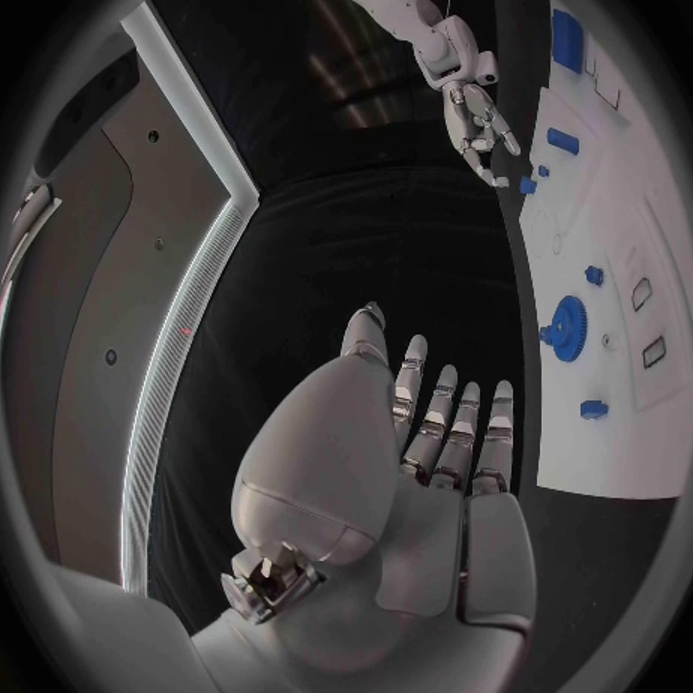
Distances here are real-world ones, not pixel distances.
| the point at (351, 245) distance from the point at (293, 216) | 46.9 cm. |
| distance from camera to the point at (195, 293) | 102.8 cm. |
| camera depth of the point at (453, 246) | 52.7 cm. |
